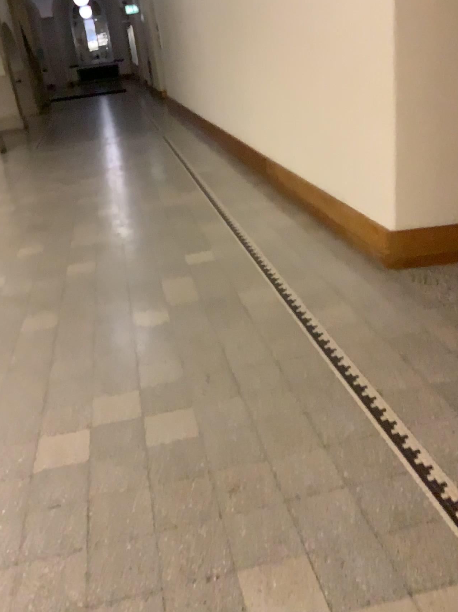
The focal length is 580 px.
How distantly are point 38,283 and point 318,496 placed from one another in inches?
101

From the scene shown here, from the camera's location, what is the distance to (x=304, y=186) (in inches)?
179

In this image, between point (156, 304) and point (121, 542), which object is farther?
point (156, 304)

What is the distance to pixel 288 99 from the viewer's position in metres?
4.52

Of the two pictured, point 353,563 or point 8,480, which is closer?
point 353,563

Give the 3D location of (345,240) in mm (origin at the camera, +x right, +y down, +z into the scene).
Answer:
(780, -442, 3872)

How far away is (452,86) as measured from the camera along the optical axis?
2934 mm

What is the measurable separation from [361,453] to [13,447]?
127 cm

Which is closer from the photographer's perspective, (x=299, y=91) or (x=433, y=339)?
(x=433, y=339)

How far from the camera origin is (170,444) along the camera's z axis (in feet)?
6.91

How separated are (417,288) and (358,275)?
1.21 feet

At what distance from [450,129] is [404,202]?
43cm

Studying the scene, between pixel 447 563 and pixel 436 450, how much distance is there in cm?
44

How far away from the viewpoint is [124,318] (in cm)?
311

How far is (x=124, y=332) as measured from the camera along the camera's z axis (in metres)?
2.96

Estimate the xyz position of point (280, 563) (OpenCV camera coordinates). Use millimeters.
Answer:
(139, 697, 1583)

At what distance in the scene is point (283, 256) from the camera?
371cm

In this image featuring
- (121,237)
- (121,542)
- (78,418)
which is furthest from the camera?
(121,237)

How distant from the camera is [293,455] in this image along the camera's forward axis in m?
1.98

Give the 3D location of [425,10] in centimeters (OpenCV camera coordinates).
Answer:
(96, -144, 278)

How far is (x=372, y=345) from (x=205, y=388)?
2.53ft

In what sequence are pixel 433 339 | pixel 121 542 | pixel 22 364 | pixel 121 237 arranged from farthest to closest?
pixel 121 237 > pixel 22 364 > pixel 433 339 > pixel 121 542

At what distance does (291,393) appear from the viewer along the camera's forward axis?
2.31 m
